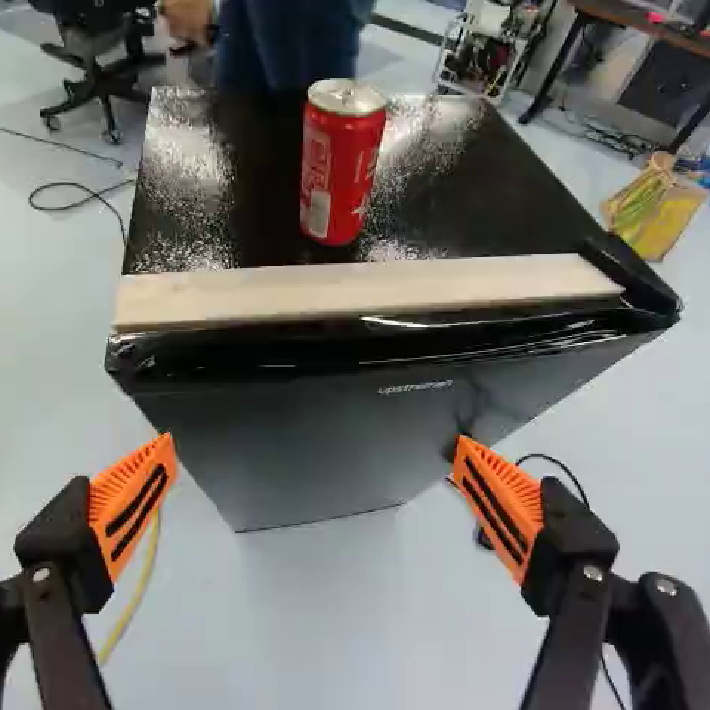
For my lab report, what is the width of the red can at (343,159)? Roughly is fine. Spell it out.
Five centimetres
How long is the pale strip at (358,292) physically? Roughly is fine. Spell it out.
Forty-two centimetres
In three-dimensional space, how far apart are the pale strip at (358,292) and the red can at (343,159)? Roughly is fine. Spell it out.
Nine centimetres
